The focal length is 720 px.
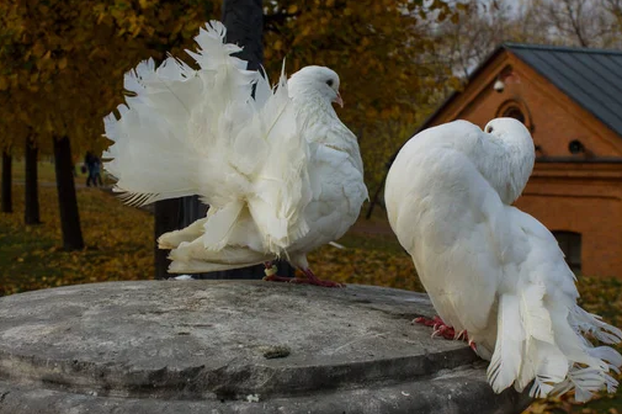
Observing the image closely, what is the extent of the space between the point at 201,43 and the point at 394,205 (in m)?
1.20

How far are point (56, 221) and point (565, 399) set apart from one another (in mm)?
16140

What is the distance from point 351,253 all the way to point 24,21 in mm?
7878

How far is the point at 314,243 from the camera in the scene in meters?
3.51

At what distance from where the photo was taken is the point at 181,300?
118 inches

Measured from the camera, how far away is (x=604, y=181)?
13.6 m

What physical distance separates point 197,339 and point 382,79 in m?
5.88

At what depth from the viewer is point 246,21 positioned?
4433 mm

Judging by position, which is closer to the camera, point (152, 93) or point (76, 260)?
point (152, 93)

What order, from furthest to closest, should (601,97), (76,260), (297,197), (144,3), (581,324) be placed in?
(601,97), (76,260), (144,3), (297,197), (581,324)

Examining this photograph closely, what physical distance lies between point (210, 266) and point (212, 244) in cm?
22

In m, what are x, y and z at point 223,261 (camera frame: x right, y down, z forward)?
(-0.41, 0.26, 3.34)

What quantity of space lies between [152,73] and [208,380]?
5.18ft

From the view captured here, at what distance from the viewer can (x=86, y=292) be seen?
3.26 metres

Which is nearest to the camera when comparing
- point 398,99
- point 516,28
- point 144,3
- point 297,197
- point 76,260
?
point 297,197

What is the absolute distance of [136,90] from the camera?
3170 mm

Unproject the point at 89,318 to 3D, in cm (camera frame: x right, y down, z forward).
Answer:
(-81, 41, 263)

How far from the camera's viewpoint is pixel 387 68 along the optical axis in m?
7.73

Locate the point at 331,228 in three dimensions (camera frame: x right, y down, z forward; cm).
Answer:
(10, 10, 346)

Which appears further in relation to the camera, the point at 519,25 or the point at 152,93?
the point at 519,25

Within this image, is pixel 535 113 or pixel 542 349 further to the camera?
pixel 535 113

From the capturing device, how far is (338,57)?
291 inches

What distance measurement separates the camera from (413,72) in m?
8.22
